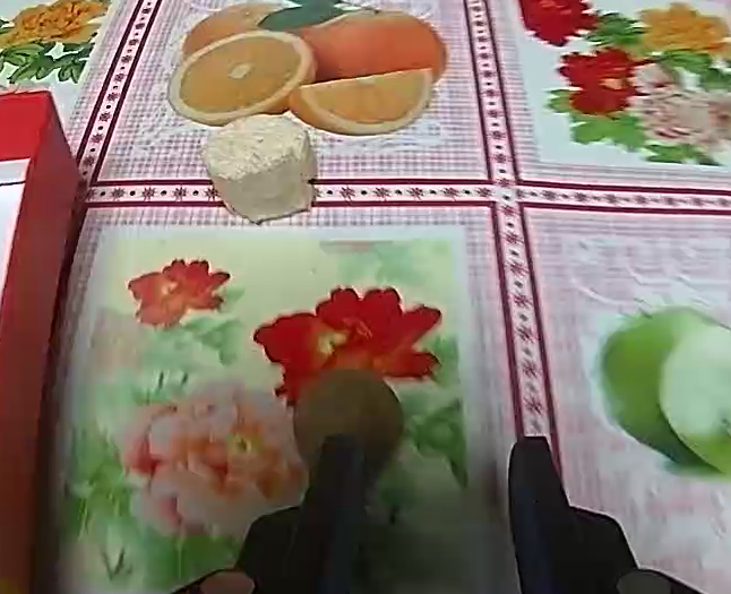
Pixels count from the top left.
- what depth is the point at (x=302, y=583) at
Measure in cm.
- 8.3 centimetres.
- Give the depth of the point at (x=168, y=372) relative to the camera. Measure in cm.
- 15.5 centimetres.
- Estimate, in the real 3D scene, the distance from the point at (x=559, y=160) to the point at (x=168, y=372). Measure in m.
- 0.121 metres.
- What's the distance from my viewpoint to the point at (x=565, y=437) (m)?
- 0.148 metres.
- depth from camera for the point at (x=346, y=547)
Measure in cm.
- 9.3 centimetres.
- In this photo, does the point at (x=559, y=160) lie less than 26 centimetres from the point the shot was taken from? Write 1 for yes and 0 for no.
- 1
